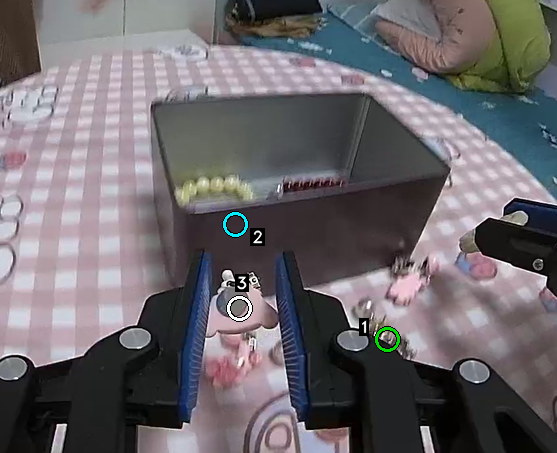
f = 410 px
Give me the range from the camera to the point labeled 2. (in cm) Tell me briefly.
Looks like 16.3 centimetres.

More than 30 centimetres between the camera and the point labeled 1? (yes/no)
No

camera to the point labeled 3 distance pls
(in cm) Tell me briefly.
I'd estimate 12.7 centimetres.

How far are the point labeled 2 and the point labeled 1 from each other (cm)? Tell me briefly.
~10.0 centimetres

